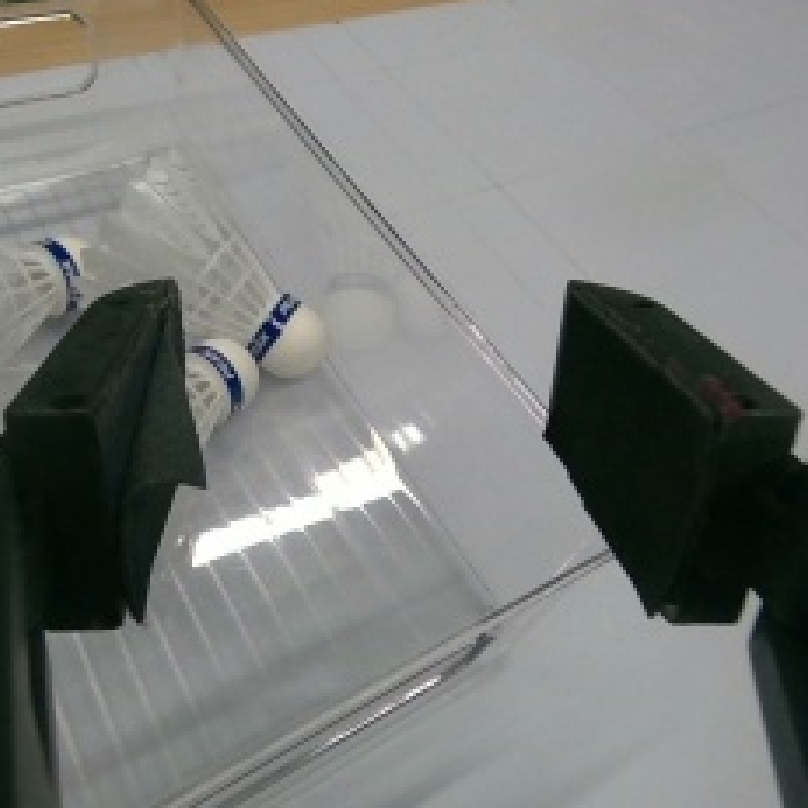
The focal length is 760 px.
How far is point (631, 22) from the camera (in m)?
0.477
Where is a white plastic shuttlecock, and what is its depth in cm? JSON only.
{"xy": [169, 239], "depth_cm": 23.5}
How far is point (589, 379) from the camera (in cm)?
10.2
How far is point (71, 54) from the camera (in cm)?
40.6
